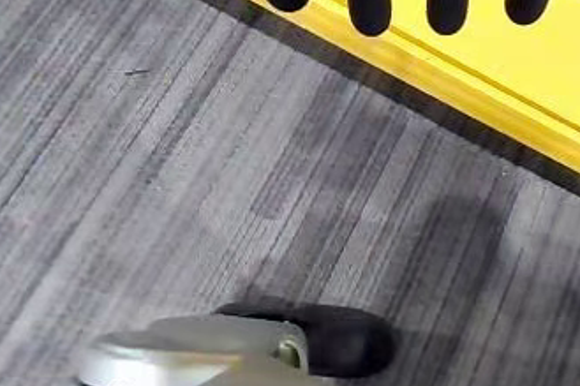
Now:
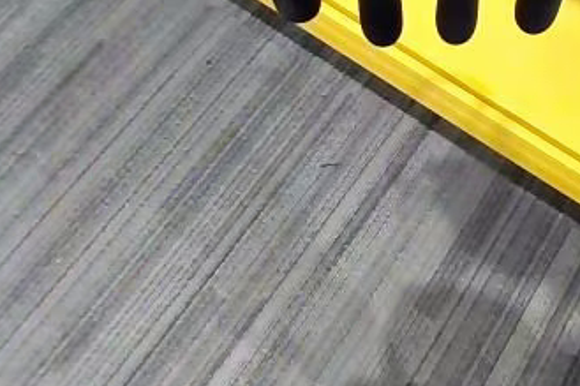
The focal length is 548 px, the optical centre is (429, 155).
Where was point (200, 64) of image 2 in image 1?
out of view
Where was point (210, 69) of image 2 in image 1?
out of view
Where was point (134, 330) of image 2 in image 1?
out of view
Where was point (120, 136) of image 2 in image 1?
out of view
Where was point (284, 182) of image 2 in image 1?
[85, 94]
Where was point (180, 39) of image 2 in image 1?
out of view
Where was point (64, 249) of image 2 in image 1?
out of view
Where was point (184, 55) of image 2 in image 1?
out of view
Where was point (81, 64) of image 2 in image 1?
out of view
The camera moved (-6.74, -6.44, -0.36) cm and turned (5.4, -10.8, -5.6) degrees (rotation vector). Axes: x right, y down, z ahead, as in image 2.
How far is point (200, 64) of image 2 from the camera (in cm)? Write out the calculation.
Match in image 1: out of view, so can't triangulate
Depth by eye ≈ 65.0 cm
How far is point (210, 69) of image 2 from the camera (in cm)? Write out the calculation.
Match in image 1: out of view, so can't triangulate
Depth by eye ≈ 64.8 cm
